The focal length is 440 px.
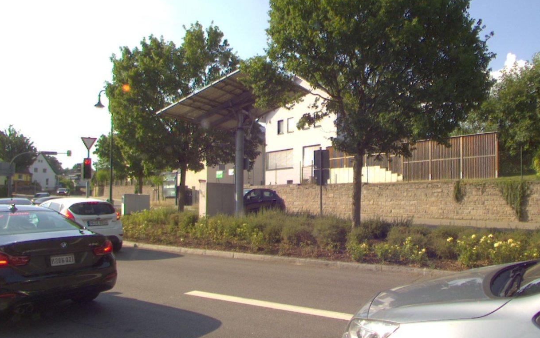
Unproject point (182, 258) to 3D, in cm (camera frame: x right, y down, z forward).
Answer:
(-213, 211, 1075)

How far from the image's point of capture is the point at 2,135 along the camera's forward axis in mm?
56049

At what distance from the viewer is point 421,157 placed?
27138mm

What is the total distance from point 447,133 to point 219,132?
11.4m

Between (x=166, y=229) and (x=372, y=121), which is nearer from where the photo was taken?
(x=372, y=121)

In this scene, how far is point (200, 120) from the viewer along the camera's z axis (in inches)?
624

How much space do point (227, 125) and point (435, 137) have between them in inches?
360

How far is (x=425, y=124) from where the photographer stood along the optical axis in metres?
9.41

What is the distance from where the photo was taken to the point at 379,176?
99.2 feet

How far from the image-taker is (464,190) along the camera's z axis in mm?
22451

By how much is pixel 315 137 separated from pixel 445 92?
30166 millimetres

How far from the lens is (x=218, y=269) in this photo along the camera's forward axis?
9.01 metres

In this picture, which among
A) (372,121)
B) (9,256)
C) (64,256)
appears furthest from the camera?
(372,121)

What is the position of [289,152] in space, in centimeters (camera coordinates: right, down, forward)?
(189, -150, 4211)

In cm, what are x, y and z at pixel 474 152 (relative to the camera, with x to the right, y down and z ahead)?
(1181, -93, 2439)

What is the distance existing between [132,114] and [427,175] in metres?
18.2

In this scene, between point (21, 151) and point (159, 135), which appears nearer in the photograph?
point (159, 135)

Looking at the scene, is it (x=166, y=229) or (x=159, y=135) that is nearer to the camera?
(x=166, y=229)

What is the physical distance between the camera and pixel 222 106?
15256mm

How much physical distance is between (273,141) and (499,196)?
25.8 metres

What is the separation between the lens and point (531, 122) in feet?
60.1

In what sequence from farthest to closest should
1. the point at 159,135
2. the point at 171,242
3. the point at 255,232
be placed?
the point at 159,135, the point at 171,242, the point at 255,232

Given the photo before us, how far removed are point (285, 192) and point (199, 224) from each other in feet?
68.6
